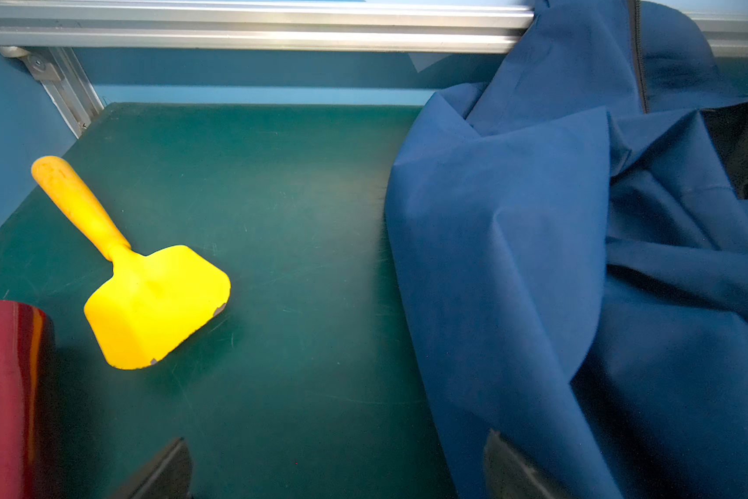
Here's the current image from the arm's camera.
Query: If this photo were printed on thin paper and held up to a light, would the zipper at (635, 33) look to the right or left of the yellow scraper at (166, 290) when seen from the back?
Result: left
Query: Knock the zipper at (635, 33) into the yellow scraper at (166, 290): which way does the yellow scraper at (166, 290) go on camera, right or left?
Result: left
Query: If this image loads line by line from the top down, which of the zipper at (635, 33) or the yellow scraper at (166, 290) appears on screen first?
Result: the zipper
